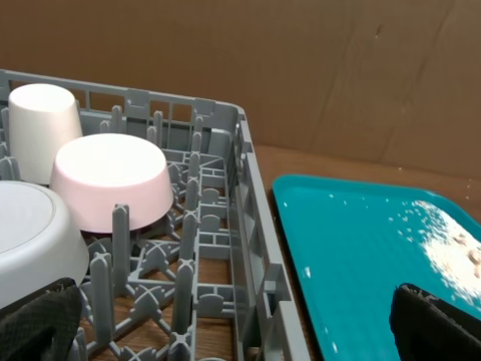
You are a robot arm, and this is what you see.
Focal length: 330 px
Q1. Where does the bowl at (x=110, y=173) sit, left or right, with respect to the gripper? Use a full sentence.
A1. To center on the bowl at (x=110, y=173), the arm must translate left.

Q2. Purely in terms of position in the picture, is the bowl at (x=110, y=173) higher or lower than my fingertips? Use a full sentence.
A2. In the picture, the bowl at (x=110, y=173) appears higher than the fingertips.

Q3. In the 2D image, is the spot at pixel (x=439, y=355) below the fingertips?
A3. Yes.

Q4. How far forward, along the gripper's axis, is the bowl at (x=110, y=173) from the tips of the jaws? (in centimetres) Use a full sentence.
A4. The forward offset of the bowl at (x=110, y=173) from the gripper's fingertips along the gripper's pointing direction is 18.3cm.

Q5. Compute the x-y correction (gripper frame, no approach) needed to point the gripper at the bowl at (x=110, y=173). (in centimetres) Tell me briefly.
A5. You'd move 10.8cm to the left and 4.5cm down.

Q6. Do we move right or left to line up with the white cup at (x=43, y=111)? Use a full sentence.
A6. Horizontally, the white cup at (x=43, y=111) is offset from the gripper to the left.

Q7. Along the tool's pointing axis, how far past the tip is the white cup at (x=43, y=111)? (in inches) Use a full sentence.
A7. Along the gripper's pointing direction, the white cup at (x=43, y=111) lies ahead of the fingertips by 8.9in.

